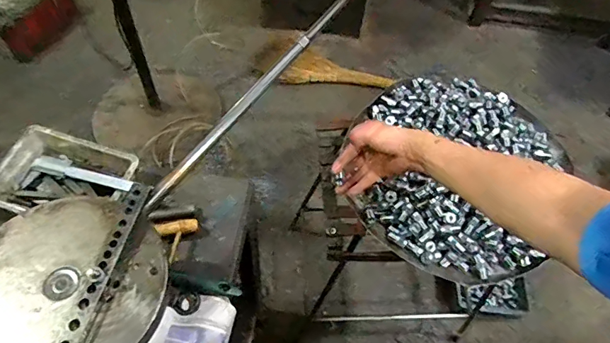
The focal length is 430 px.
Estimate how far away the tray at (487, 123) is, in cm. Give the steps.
Endpoints: (349, 128), (547, 129)
Real size ≈ 33.3 cm
Apparent size = √((547 − 349)² + (129 − 128)²) = 198 px
Depth = focal length × real size ÷ apparent size = 430 × 33.3 ÷ 198 = 72.3 cm
